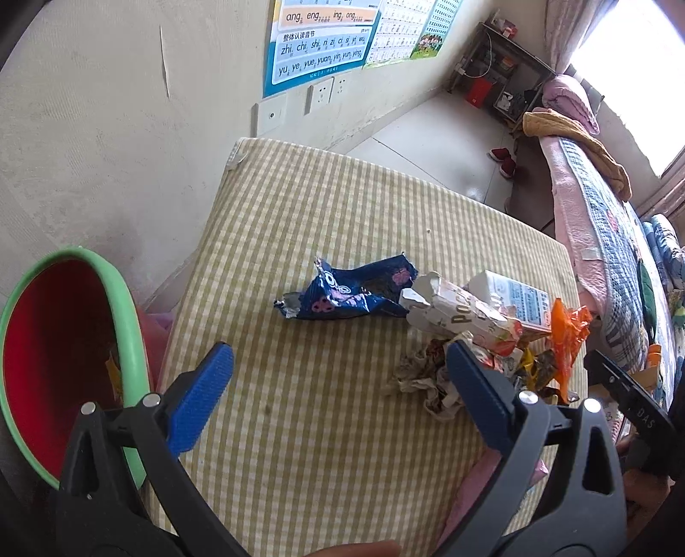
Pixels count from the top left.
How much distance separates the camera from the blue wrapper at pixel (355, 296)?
0.188 m.
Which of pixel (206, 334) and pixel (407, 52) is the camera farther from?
Pixel (407, 52).
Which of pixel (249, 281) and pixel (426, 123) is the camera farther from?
Pixel (426, 123).
